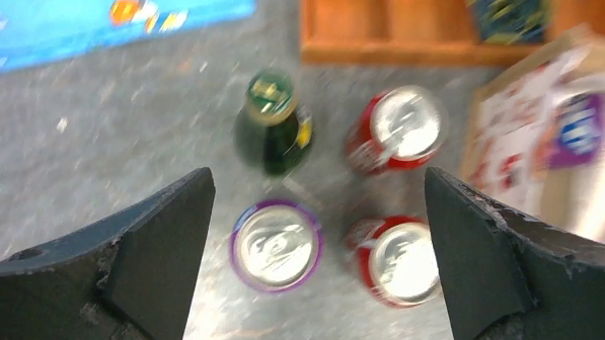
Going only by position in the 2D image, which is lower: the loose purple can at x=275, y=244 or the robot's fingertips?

the loose purple can at x=275, y=244

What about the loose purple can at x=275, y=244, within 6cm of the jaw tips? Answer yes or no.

no

